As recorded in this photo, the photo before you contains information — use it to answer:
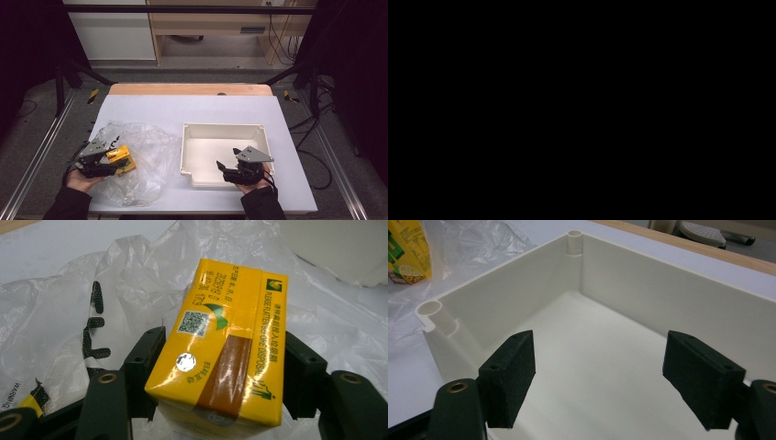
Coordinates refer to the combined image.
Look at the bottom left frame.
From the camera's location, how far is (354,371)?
0.17 metres

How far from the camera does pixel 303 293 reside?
0.22m

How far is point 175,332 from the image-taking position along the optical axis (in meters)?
0.06

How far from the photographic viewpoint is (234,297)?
3.04 inches

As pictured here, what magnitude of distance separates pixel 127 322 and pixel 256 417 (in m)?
0.10

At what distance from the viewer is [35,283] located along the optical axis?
140 mm

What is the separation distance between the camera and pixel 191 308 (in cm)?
7.2

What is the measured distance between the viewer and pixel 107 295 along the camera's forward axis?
12.3cm

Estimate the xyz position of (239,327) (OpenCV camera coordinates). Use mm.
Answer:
(16, -1, 70)

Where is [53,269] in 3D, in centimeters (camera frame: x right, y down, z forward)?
(-17.3, -7.5, 24.3)

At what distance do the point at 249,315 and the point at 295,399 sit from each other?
35 millimetres

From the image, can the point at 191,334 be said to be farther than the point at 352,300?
No

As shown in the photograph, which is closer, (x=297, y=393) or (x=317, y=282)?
(x=297, y=393)

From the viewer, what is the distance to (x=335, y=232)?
0.20 m

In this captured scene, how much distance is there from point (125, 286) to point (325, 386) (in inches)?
4.53

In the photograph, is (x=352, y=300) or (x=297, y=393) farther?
(x=352, y=300)

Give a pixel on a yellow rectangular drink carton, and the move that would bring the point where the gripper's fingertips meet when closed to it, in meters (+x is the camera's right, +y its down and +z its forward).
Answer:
(224, 344), offset (-0.001, -0.003, -0.055)

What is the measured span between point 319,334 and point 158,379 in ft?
0.62
